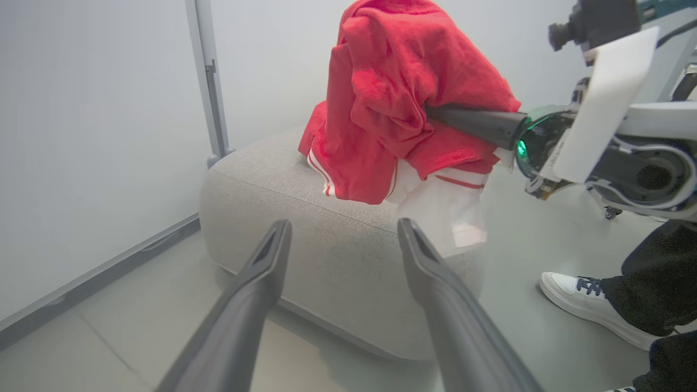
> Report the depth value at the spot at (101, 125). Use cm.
about 53.6 centimetres
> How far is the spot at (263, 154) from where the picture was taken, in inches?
about 21.1 inches
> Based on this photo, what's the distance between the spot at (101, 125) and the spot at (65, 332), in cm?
about 44.2 centimetres
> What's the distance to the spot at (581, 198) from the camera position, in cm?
about 121.1 centimetres
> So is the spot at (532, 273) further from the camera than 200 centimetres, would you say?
no
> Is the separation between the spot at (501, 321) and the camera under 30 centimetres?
no
